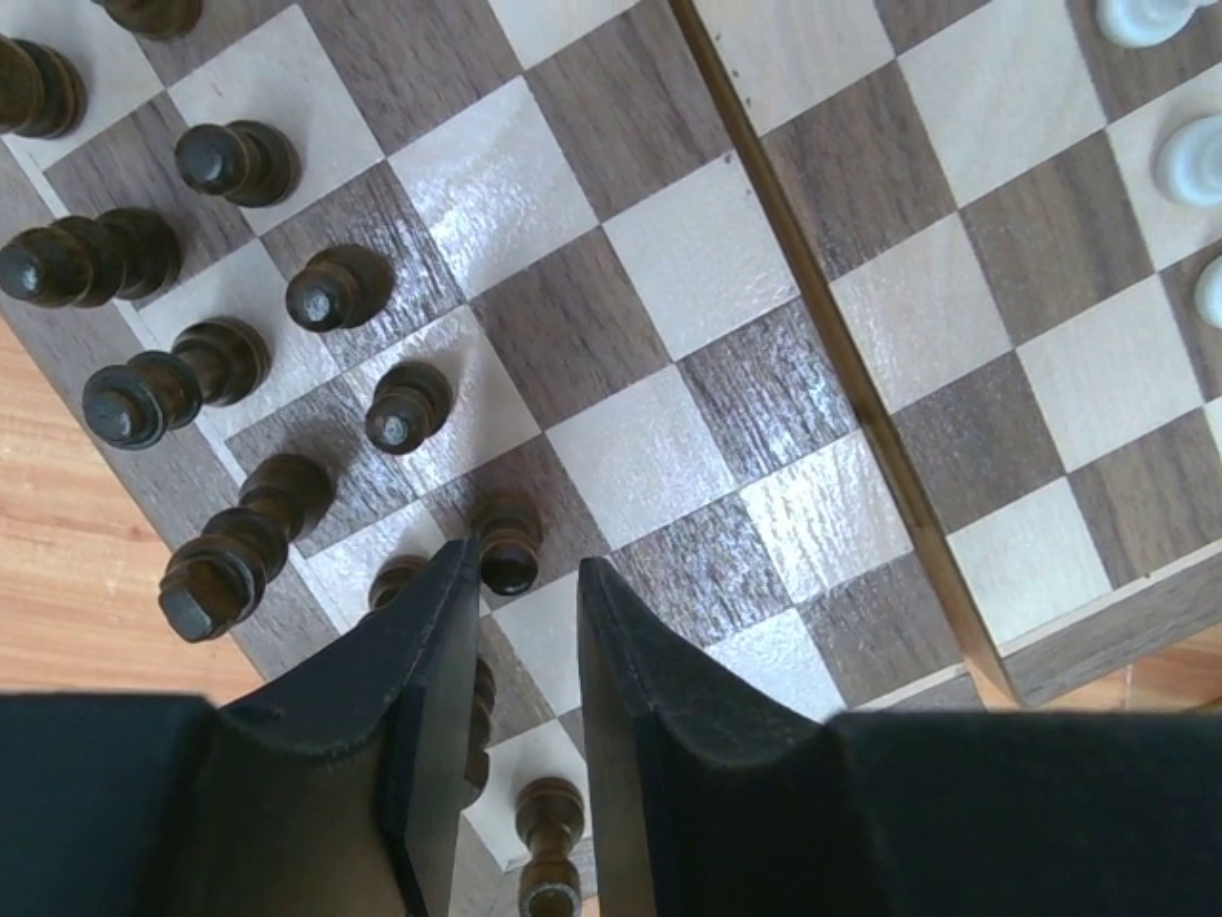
For a 5.2 cm opening, is the square @ (x=695, y=243) narrow enough?
[A] No [B] Yes
=> [B]
